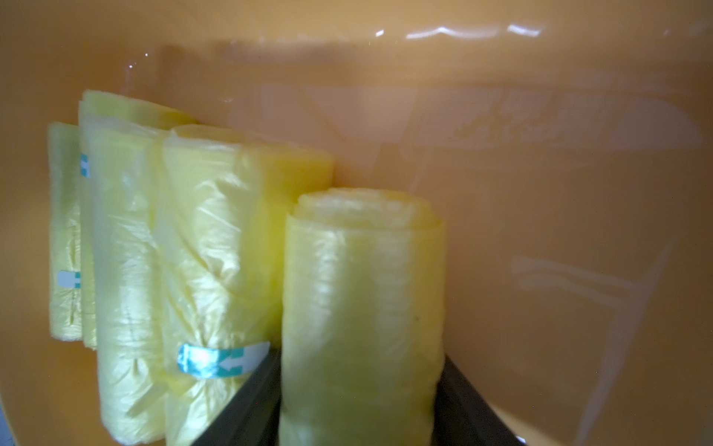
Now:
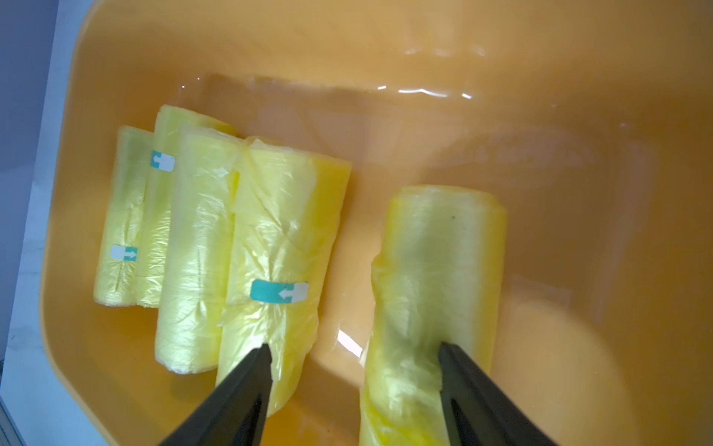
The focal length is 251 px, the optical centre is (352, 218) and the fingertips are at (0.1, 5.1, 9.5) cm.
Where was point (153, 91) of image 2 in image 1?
[94, 76]
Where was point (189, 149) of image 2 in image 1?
[92, 151]
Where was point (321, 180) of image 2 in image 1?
[273, 185]
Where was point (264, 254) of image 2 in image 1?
[190, 309]
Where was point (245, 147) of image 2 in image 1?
[159, 144]
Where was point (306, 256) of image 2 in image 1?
[258, 304]
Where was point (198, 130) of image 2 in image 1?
[103, 122]
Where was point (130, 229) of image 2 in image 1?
[77, 251]
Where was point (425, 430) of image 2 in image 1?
out of view
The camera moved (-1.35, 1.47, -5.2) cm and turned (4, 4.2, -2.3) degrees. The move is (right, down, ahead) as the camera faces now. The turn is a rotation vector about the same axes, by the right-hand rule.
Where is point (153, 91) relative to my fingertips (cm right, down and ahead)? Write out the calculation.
In image 1: (94, 76)
Lens distortion: small
Corrected for the turn = (94, 76) rotated by (-4, -4.2, 2.3) degrees = (71, 77)
Disparity in x = 71 − 153 = -82 px
Pixels from centre = 71 − 352 = -281 px
Depth = (focal length × move right − pixels from centre × move ahead) / disparity = (251 × (-1.35) − (-281) × (-5.2)) / (-82) = (-338.85 − 1461.2) / (-82) = -1800.05 / (-82) = 22.0 cm
Right of the camera ≈ -17.5 cm
Down from the camera ≈ -10.3 cm
From the fingertips = (right, down, depth) − fingertips = (-17.5, -10.3, 22.0) − (0.1, 5.1, 9.5) = (-17.6, -15.4, 12.5) cm
Is that point where the fingertips would close? no
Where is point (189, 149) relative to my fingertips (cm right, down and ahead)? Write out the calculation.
In image 1: (92, 151)
Lens distortion: small
Corrected for the turn = (92, 151) rotated by (-4, -4.2, 2.3) degrees = (59, 153)
Disparity in x = 59 − 189 = -130 px
Pixels from centre = 59 − 352 = -293 px
Depth = (focal length × move right − pixels from centre × move ahead) / disparity = (251 × (-1.35) − (-293) × (-5.2)) / (-130) = (-338.85 − 1523.6) / (-130) = -1862.45 / (-130) = 14.3 cm
Right of the camera ≈ -9.3 cm
Down from the camera ≈ -3.7 cm
From the fingertips = (right, down, depth) − fingertips = (-9.3, -3.7, 14.3) − (0.1, 5.1, 9.5) = (-9.4, -8.8, 4.8) cm
Is that point where the fingertips would close? no
